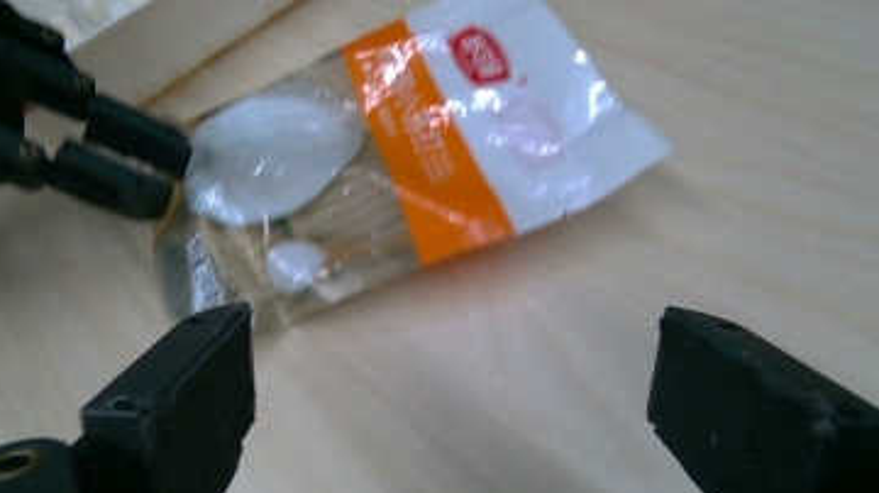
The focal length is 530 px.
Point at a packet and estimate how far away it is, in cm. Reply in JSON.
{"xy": [452, 133], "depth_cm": 23.2}
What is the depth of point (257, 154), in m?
0.24
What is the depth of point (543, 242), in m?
0.21
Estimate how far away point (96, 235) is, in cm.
27.1
